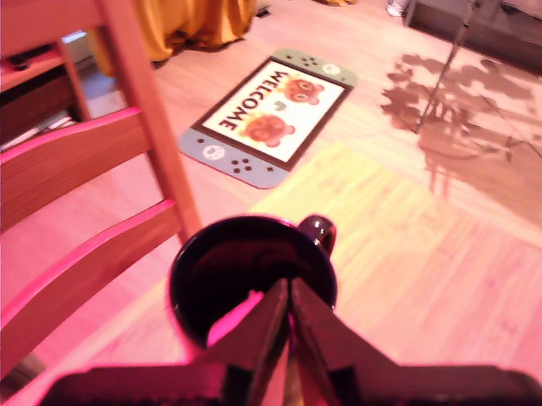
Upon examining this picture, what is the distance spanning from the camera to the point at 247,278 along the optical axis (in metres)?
0.241

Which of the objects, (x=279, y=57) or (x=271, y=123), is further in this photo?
(x=279, y=57)

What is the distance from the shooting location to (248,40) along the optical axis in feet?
6.623

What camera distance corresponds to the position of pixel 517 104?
1.770 metres

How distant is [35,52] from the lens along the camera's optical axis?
3.288 feet

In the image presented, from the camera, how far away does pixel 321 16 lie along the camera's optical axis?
226.5 centimetres

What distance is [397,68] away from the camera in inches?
76.02

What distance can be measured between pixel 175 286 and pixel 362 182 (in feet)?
0.761

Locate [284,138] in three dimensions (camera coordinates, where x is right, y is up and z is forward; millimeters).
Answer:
(45, 270, 1505)

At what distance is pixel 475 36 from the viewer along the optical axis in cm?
205.2

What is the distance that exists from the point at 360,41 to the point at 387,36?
0.178m

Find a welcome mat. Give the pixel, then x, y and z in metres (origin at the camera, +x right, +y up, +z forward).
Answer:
(266, 111), at (-0.031, 0.403, 1.613)

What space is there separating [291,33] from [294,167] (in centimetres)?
106.2

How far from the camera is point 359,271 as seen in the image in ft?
0.983

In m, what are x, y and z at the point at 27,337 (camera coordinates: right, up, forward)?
(-0.252, -0.134, 0.393)

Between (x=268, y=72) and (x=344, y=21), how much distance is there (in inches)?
29.35

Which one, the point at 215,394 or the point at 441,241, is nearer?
the point at 215,394
